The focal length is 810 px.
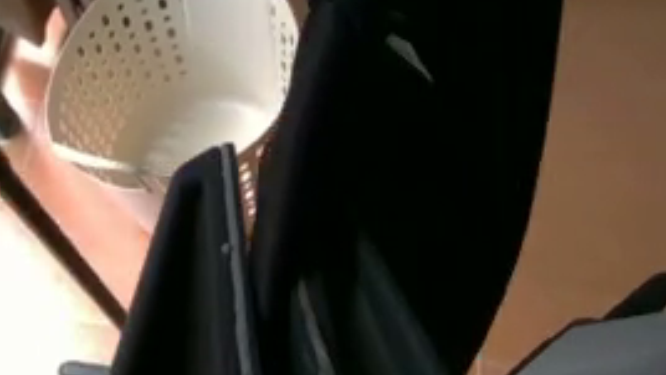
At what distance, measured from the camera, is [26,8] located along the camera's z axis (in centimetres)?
145.4

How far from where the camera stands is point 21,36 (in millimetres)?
1520

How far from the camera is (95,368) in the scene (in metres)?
1.255

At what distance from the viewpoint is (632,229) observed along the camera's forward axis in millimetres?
1325

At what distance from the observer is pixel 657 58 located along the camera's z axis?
1475mm

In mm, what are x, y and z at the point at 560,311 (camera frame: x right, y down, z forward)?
(330, 185, 1267)

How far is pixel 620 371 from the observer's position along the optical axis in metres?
1.010

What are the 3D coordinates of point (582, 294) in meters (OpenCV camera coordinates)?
(0.364, 0.160, 1.278)

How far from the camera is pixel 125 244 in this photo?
55.61 inches

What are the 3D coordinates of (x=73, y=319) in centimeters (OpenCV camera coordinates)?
(-44.6, 22.6, 133.3)

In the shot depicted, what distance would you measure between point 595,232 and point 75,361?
853 millimetres

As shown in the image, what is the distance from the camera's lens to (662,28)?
4.939 ft

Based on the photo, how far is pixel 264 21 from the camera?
129.6 centimetres
